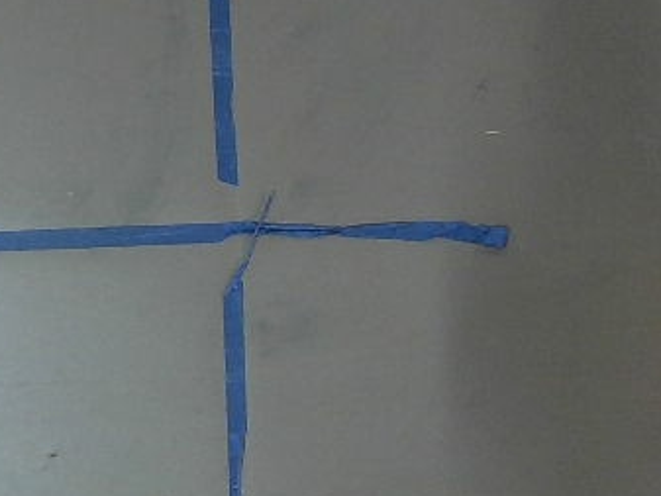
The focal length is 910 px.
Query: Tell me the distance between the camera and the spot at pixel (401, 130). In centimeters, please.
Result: 44.7 centimeters.
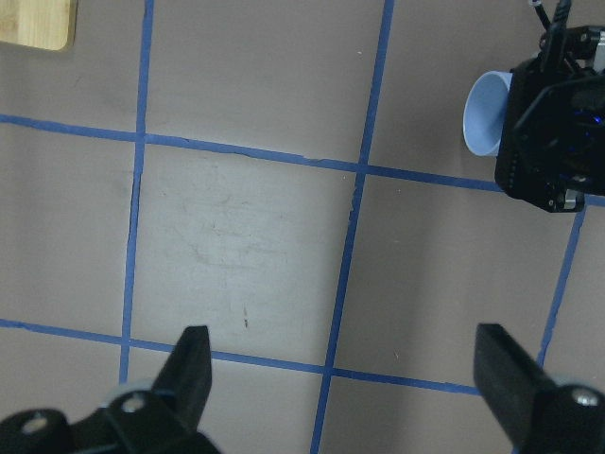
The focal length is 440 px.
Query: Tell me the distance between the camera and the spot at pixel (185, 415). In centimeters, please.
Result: 11.5 centimeters.
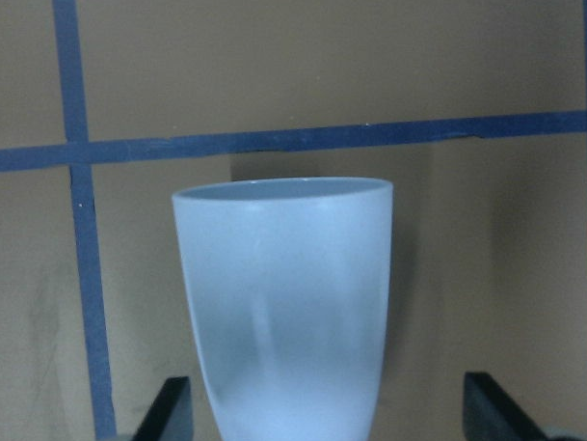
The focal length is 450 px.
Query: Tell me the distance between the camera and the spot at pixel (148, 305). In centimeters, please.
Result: 20.5 centimeters.
